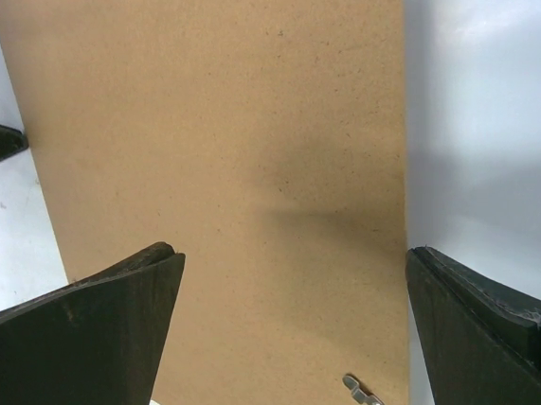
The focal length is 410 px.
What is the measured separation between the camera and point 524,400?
2.73 inches

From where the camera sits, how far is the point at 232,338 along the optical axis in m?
0.252

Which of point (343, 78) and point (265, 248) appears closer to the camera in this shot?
point (343, 78)

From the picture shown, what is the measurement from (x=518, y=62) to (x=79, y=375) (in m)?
0.168

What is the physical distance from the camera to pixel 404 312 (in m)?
0.173

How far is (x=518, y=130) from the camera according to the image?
15.1 centimetres

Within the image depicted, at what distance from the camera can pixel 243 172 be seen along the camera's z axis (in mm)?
208

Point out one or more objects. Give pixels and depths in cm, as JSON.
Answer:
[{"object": "small metal turn clip", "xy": [365, 394], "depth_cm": 19.8}]

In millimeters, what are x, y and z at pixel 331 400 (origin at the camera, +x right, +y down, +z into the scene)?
(32, 105, 215)

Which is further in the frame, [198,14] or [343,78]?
[198,14]

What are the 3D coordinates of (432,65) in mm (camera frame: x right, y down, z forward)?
(66, -55, 161)

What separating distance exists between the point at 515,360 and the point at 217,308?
0.198 m

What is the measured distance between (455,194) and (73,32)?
0.240 meters

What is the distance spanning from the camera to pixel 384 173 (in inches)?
6.35

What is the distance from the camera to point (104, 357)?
95 mm

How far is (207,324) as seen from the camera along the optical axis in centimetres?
26.3

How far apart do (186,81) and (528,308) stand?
0.185m

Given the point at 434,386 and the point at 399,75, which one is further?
the point at 399,75
